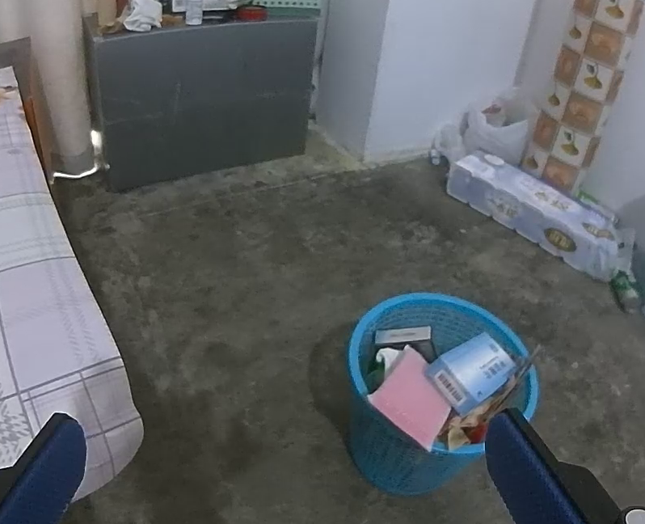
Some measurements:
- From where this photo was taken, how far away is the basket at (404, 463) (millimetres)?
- It's about 562 millimetres away.
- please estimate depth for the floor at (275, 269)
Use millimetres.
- Its depth is about 981 millimetres.
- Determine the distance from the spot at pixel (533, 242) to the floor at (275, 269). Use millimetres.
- Just about 673 millimetres.
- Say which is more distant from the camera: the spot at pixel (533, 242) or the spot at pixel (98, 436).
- The spot at pixel (533, 242), I'd say.
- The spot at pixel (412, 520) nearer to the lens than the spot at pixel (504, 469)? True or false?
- False.
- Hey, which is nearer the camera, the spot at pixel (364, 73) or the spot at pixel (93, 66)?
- Closer: the spot at pixel (93, 66)
